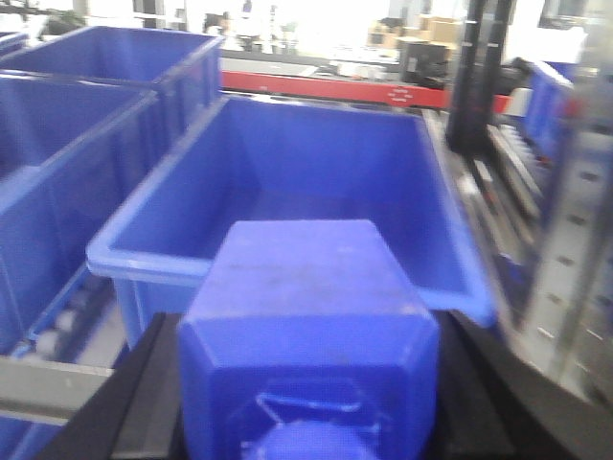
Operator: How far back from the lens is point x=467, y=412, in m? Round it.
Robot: 0.08 metres
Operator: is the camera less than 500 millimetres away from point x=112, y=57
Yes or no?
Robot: No
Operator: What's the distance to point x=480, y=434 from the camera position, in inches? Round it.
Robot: 3 inches
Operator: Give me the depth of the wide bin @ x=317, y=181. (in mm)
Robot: 852 millimetres
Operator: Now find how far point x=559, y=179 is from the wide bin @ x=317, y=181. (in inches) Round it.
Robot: 17 inches
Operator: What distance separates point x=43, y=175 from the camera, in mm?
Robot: 524 millimetres
